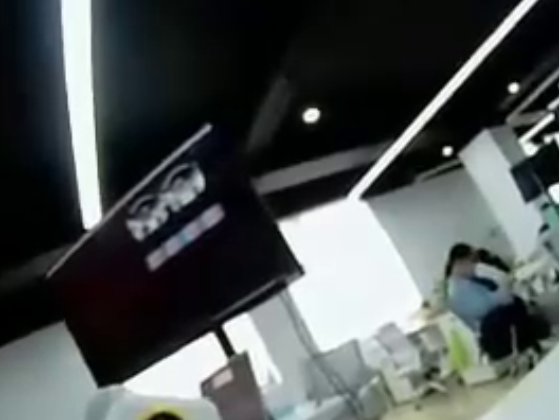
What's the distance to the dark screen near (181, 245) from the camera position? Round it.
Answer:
90 centimeters
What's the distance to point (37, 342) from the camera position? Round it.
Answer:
401 centimeters
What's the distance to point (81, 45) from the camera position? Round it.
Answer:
174 centimeters
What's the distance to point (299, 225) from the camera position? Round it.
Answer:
571 centimeters
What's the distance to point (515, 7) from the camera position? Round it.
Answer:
319 centimeters
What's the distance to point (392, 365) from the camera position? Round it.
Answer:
439 centimeters
